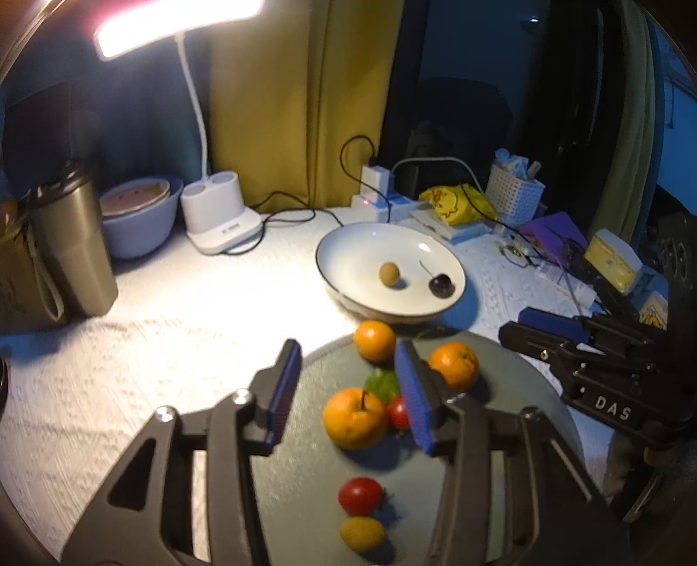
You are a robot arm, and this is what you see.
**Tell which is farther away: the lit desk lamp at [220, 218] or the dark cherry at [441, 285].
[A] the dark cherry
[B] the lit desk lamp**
B

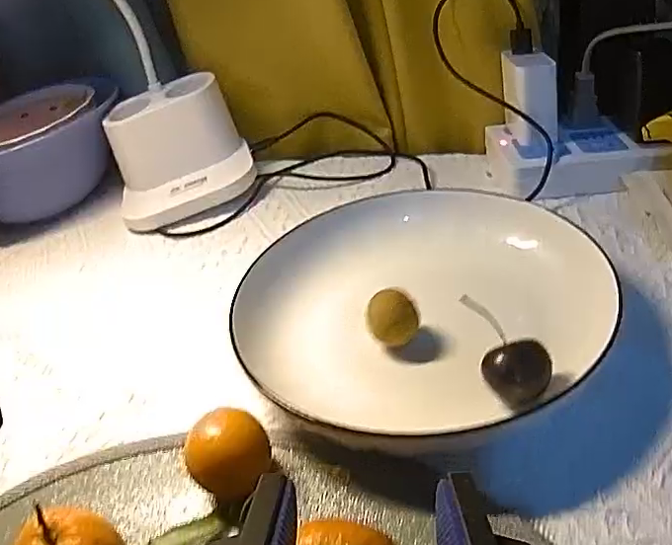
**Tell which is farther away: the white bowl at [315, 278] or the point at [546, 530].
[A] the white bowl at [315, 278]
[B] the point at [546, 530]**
A

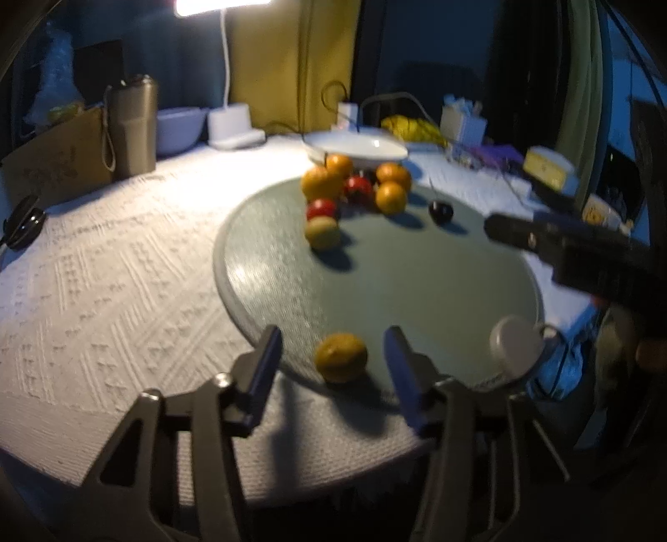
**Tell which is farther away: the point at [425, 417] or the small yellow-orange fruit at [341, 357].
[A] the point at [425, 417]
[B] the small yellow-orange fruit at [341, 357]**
B

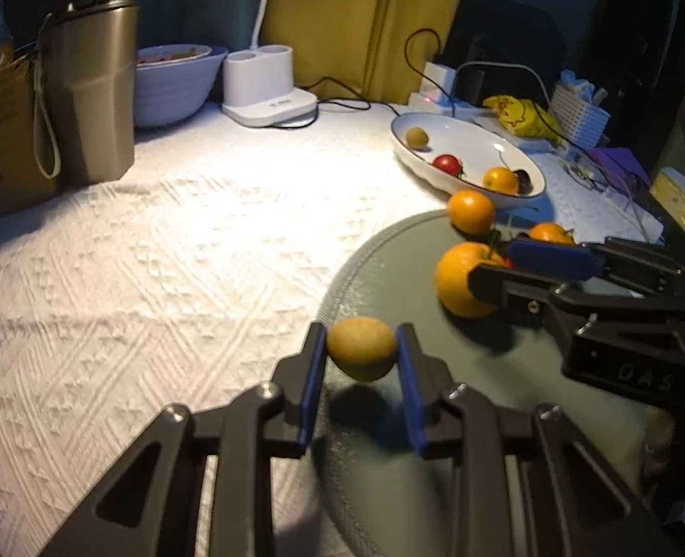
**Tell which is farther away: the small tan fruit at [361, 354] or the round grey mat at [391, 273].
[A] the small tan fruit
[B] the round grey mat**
B

